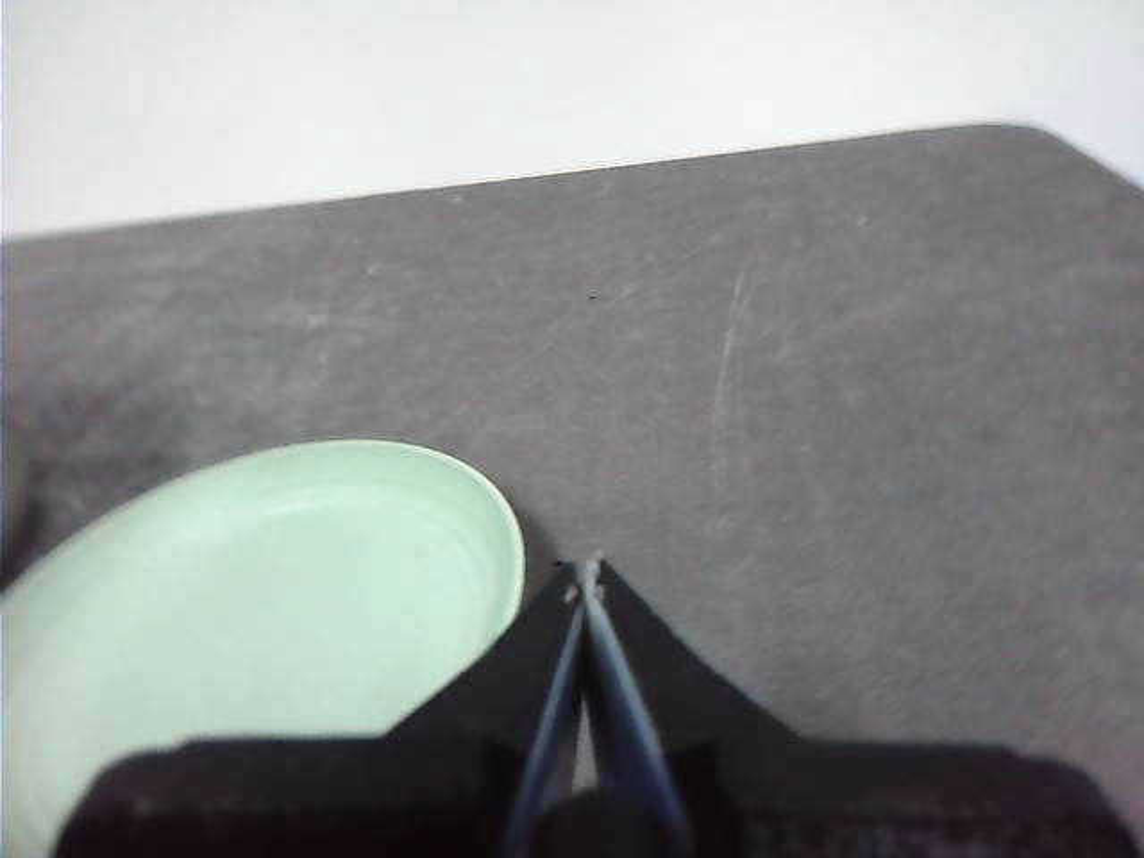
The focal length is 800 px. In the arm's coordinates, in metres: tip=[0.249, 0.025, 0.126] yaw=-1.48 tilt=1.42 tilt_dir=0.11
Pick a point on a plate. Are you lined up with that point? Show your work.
Plate: at (292, 590)
Where the gripper would land, going straight down: below the picture
Gap right in the picture ≈ -0.128 m
Gap up in the picture ≈ 0.138 m
Picture right, in the arm's axes = (cos(yaw), sin(yaw)) = (cos(-1.48), sin(-1.48)) = (0.091, -0.996)
Picture up, in the arm's axes = (-sin(yaw), cos(yaw)) = (0.996, 0.091)
Move = gap right × picture right + gap up × picture up = -0.128 × (0.091, -0.996) + 0.138 × (0.996, 0.091) = (0.126, 0.140) m
Goal = tip + move = (0.249, 0.025) + (0.126, 0.140) = (0.375, 0.165) m
Length of the move = √(0.126² + 0.140²) = 0.188 m
Lined up (within 0.02 m)? 0.188 ≥ 0.02, so no
